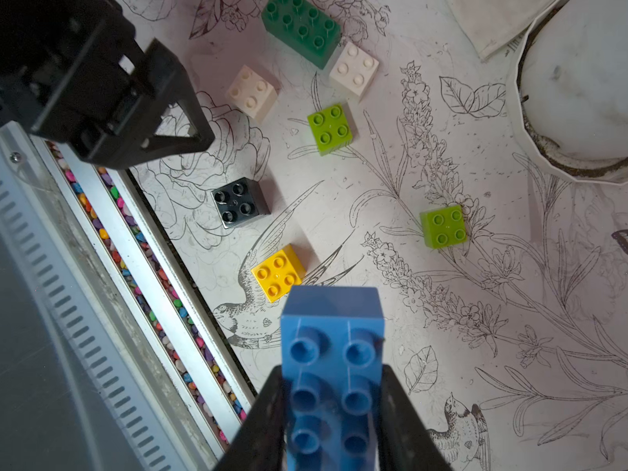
Q: depth of the spot at pixel x=280, y=208
Measure in cm. Roughly is fine.
A: approximately 26 centimeters
Q: camera to the spot at pixel x=225, y=28 distance pls
Measure in cm. Roughly is fine.
A: approximately 25 centimeters
Q: Is the spot at pixel x=172, y=79 at less than 30 centimeters from the camera?
A: yes
Q: Depth estimate for the spot at pixel x=552, y=413, please. Measure in cm. Roughly is fine.
A: approximately 25 centimeters
Q: Could you figure out which of the spot at pixel x=532, y=130 and the spot at pixel x=169, y=371 is farther away?
A: the spot at pixel x=169, y=371
Q: Need depth of the spot at pixel x=399, y=242 from the camera. Measure in cm. Roughly is fine.
A: approximately 25 centimeters
Q: Tell me the distance between the spot at pixel x=552, y=413 and the spot at pixel x=225, y=28. Measure in cm. Roughly is fine.
A: approximately 47 centimeters
